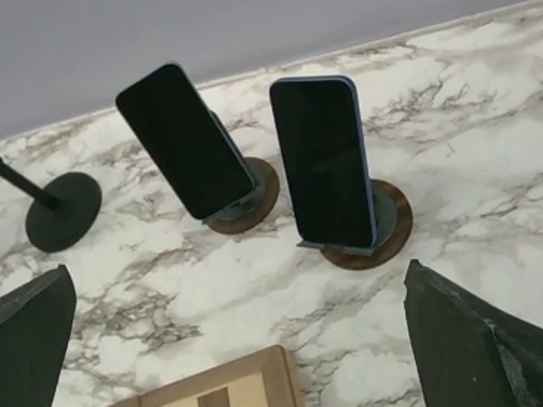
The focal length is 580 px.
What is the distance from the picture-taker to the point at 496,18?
1.992 ft

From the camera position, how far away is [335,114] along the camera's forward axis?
0.434 m

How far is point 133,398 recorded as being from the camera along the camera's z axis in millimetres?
530

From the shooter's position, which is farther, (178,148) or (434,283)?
(178,148)

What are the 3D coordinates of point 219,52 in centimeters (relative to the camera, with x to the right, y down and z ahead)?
(-6.4, -18.6, 71.7)

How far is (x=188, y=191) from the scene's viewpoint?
0.562 metres

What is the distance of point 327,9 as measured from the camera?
2.118ft

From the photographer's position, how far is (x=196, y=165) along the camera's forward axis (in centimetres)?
55.3

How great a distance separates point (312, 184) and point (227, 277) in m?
0.161

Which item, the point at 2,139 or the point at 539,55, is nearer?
the point at 539,55

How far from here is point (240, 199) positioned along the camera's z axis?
566 millimetres

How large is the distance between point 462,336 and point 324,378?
0.407 meters

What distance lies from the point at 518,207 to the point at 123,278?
16.14 inches

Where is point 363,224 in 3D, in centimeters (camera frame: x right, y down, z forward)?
(7.4, 1.7, 47.3)

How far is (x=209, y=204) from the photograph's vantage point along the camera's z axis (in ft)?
1.860

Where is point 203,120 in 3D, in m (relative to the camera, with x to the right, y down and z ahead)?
(-0.063, -0.077, 0.538)

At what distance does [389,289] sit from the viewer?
0.506 meters

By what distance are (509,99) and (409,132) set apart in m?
0.097

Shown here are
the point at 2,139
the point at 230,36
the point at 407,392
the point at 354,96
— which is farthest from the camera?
the point at 2,139

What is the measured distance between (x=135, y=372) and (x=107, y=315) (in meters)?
0.082

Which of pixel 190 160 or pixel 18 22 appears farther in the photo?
pixel 18 22

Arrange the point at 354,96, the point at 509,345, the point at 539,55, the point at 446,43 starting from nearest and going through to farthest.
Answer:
1. the point at 509,345
2. the point at 354,96
3. the point at 539,55
4. the point at 446,43

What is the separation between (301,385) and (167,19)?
0.439 m
